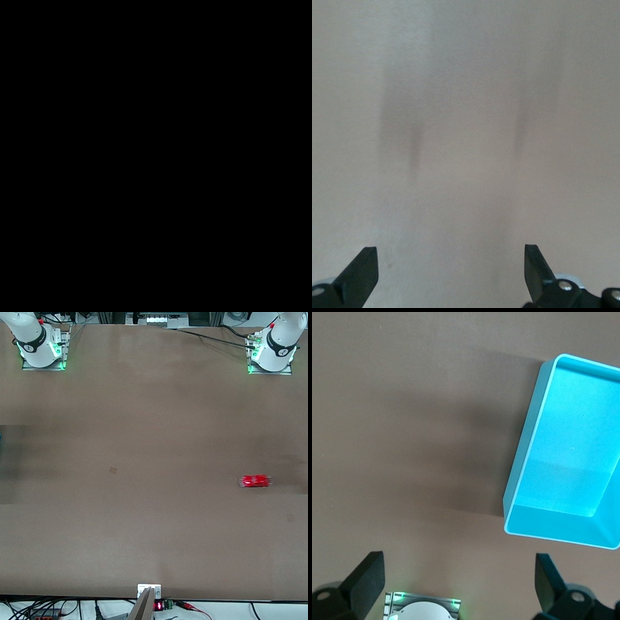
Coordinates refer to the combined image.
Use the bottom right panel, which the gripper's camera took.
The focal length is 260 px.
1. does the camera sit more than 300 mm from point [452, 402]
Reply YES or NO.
YES
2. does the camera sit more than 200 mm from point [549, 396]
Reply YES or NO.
YES
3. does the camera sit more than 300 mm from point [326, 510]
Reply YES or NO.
YES
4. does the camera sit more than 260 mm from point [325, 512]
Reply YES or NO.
YES
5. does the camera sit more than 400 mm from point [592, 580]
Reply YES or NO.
YES
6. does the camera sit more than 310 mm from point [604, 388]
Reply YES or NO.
YES
